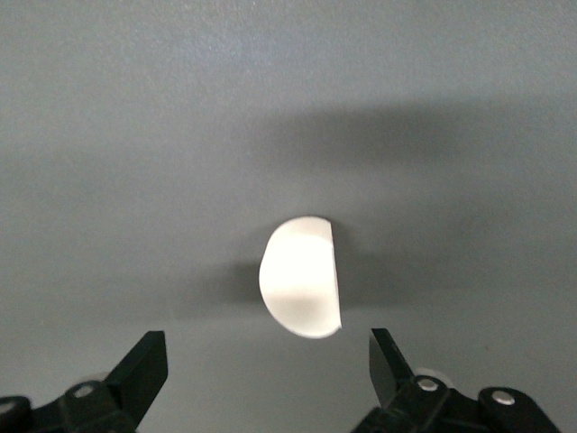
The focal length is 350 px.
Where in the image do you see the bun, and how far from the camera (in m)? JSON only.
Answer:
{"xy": [301, 278], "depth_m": 0.191}

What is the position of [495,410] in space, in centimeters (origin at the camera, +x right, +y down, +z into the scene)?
(5.5, 5.1, 9.2)

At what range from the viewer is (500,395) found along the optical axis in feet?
0.32

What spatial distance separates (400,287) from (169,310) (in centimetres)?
15.3

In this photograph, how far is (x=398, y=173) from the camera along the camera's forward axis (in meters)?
0.19

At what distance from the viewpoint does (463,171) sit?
190 millimetres

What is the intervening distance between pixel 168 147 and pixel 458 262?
0.602 feet

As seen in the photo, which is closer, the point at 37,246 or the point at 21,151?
the point at 21,151

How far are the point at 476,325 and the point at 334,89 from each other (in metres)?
0.17

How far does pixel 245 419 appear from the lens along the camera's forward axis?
271 mm

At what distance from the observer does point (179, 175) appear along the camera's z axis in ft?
0.66

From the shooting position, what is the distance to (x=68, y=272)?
0.23 metres

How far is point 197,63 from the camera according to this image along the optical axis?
178 millimetres

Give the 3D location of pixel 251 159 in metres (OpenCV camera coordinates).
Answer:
(-0.022, -0.034, 0.195)

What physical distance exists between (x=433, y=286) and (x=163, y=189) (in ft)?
0.57

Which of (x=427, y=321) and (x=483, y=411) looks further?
(x=427, y=321)

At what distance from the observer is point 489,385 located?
0.803ft

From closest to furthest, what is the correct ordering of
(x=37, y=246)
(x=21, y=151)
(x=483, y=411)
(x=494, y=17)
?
1. (x=483, y=411)
2. (x=494, y=17)
3. (x=21, y=151)
4. (x=37, y=246)
